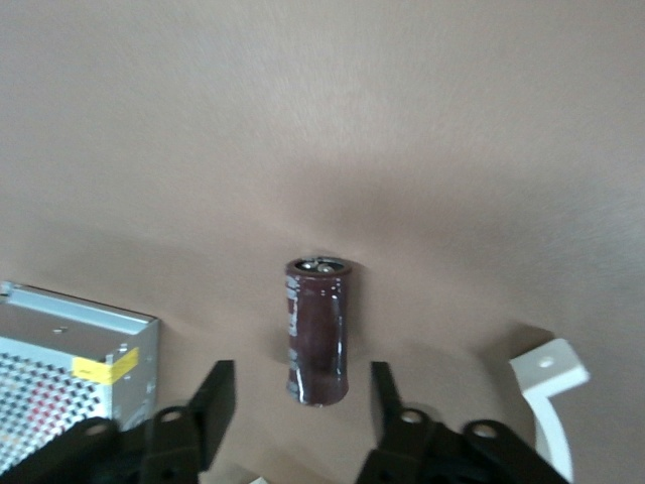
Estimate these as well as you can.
### Tell me the distance between the metal power supply at (72, 354) and the dark brown capacitor at (317, 331).
approximately 0.113 metres

### The dark brown capacitor length?
approximately 0.065 metres

### Set the gripper width for the dark brown capacitor: how wide is it?
approximately 0.025 metres

